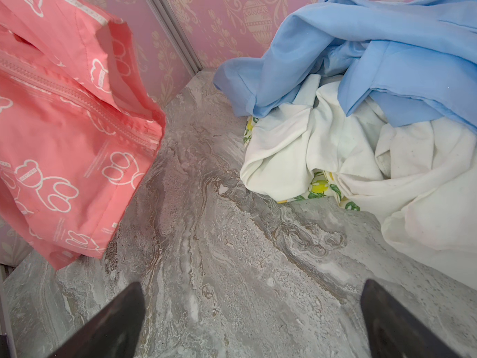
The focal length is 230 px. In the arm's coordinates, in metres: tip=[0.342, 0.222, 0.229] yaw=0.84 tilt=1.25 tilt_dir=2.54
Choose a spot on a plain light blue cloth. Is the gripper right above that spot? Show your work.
Plain light blue cloth: pixel (474, 51)
Spot straight below the gripper: (321, 353)
Gap right in the picture ~ 0.199 m
Gap up in the picture ~ 0.182 m
Picture right, in the arm's axes = (cos(yaw), sin(yaw)) = (cos(0.84), sin(0.84)) = (0.667, 0.745)
Picture up, in the arm's axes = (-sin(yaw), cos(yaw)) = (-0.745, 0.667)
Move = gap right * picture right + gap up * picture up = 0.199 * (0.667, 0.745) + 0.182 * (-0.745, 0.667) = (-0.003, 0.270) m
Goal = tip + move = (0.342, 0.222) + (-0.003, 0.270) = (0.339, 0.492) m
Distance to move = sqrt((-0.003)**2 + 0.270**2) = 0.270 m
Lined up (within 0.02 m)? 0.270 >= 0.02, so no
